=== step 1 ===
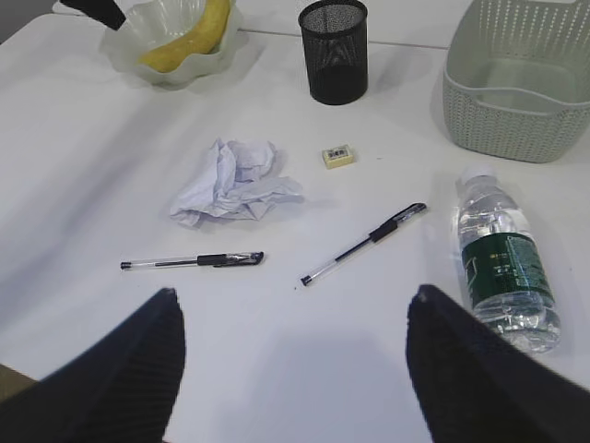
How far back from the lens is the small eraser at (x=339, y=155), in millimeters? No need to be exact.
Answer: About 526 mm
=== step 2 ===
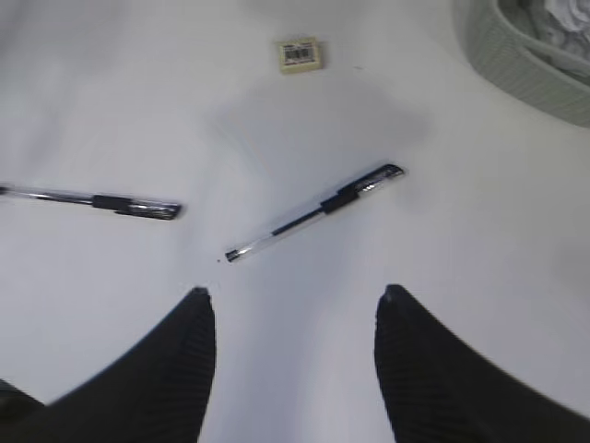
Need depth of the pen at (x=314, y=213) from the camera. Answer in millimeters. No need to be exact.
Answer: About 348 mm
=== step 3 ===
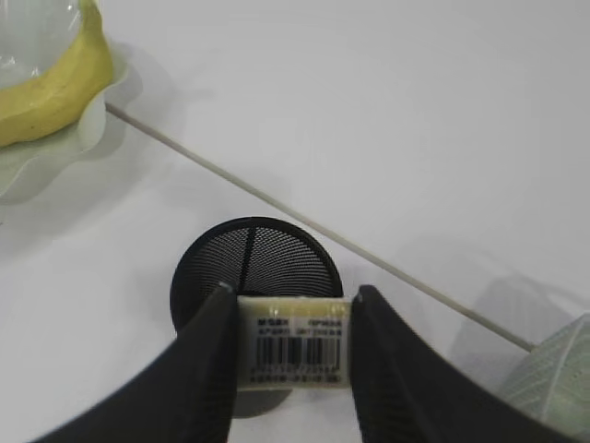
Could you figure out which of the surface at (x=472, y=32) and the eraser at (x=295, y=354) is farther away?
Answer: The surface at (x=472, y=32)
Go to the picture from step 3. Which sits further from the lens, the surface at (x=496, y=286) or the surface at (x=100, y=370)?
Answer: The surface at (x=496, y=286)
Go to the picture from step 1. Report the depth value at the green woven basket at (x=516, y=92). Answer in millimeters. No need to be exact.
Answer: About 418 mm
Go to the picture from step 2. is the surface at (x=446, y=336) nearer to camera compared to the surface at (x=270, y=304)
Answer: Yes
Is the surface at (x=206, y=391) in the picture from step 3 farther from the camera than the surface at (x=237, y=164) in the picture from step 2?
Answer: No
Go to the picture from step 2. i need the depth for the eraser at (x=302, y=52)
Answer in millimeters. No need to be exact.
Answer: About 355 mm
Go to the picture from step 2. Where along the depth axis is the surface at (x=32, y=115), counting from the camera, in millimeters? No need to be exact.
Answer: About 371 mm
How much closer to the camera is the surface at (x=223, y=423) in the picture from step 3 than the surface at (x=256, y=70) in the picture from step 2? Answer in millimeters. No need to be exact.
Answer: 273 mm
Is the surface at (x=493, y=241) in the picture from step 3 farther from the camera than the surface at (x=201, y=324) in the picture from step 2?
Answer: Yes
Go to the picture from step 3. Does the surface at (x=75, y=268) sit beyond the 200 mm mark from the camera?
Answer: Yes
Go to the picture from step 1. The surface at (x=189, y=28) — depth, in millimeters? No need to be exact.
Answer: About 771 mm
